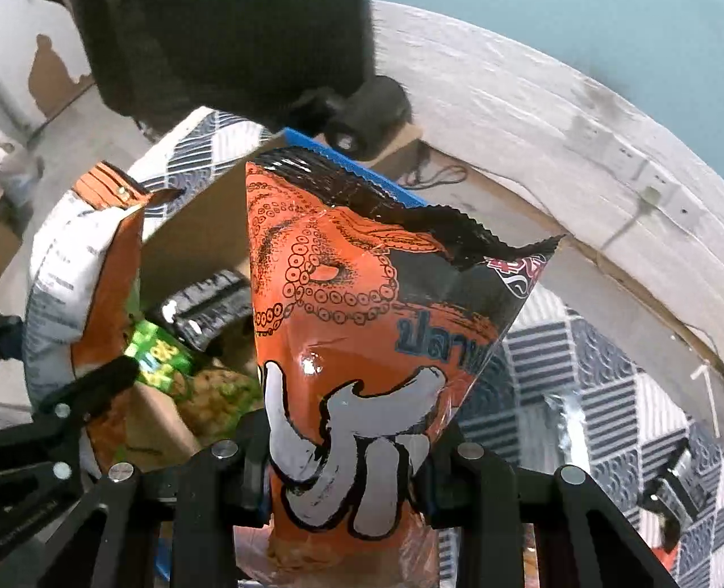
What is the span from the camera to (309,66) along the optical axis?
629 millimetres

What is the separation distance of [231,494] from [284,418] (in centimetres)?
2.3

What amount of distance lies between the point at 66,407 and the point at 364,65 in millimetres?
895

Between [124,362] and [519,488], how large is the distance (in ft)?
0.523

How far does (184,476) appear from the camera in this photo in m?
0.064

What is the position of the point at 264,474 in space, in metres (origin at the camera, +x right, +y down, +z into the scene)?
(-0.022, 0.042, 0.071)

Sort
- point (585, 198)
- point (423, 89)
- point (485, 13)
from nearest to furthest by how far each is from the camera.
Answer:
point (485, 13), point (585, 198), point (423, 89)

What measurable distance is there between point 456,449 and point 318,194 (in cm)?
7.9

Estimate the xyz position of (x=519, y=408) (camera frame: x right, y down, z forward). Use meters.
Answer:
(0.139, 0.100, 0.274)

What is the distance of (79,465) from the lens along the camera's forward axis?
0.086m

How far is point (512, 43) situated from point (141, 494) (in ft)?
2.528

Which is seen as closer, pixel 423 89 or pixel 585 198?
pixel 585 198

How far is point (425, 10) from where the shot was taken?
550mm

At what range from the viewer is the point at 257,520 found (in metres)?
0.064

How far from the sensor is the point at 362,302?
7.8cm

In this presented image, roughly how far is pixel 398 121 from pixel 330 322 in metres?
0.844

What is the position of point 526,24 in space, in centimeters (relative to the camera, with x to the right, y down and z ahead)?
(30.7, -49.5, 44.8)

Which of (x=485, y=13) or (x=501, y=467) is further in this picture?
(x=485, y=13)

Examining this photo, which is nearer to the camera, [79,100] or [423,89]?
[423,89]

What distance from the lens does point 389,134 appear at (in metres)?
0.784

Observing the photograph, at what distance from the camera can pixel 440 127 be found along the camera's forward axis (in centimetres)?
80.4

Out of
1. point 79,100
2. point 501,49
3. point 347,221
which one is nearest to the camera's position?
point 347,221

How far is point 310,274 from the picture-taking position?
0.267 feet
